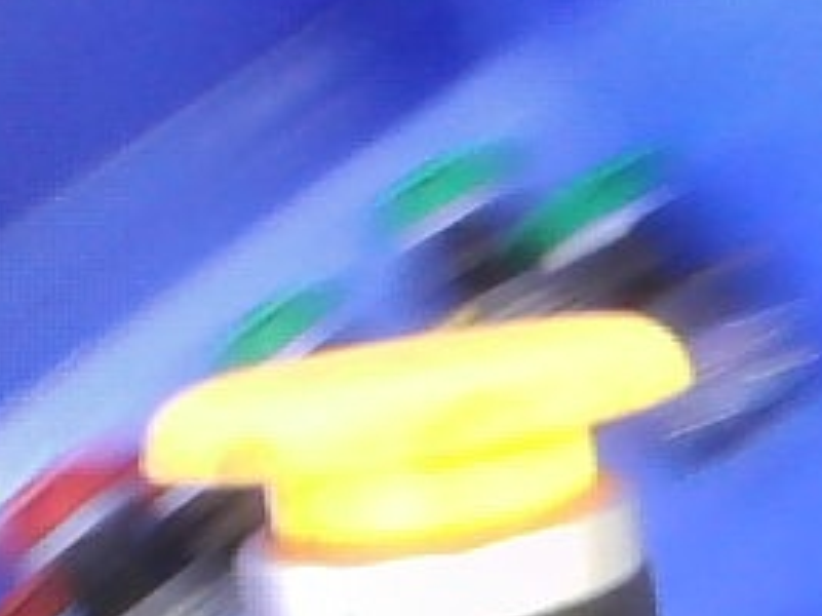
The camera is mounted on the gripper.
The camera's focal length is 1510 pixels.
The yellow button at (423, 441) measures 1.3 cm across.
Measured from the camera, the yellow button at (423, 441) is 9.1 cm away.
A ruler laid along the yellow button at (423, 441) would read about 3.1 cm.
